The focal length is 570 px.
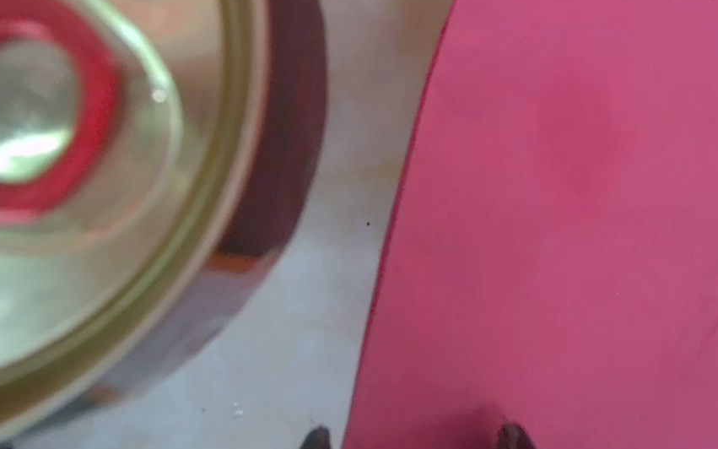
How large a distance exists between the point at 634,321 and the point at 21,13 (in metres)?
0.106

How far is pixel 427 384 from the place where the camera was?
96 mm

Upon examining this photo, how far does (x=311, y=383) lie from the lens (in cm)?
16.6

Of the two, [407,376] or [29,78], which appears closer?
[29,78]

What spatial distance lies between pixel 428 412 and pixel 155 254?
0.210 ft

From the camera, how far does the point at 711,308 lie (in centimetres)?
11.2

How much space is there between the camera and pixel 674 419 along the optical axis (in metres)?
0.109

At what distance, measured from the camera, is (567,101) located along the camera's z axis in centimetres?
9.9

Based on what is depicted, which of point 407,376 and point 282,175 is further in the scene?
point 407,376

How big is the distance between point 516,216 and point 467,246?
0.011m

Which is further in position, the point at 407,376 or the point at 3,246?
the point at 407,376

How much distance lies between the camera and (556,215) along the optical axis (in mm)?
101

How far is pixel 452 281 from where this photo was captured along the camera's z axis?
0.097 meters

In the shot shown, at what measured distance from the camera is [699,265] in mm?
111

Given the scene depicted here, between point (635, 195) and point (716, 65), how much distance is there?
0.111 ft

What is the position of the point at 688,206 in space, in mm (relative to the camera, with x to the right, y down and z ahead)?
(67, -4, 109)

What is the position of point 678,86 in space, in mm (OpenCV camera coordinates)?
(65, -26, 107)

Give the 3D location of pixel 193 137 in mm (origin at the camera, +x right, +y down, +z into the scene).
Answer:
(-12, -6, 43)

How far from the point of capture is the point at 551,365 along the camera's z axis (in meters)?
0.103
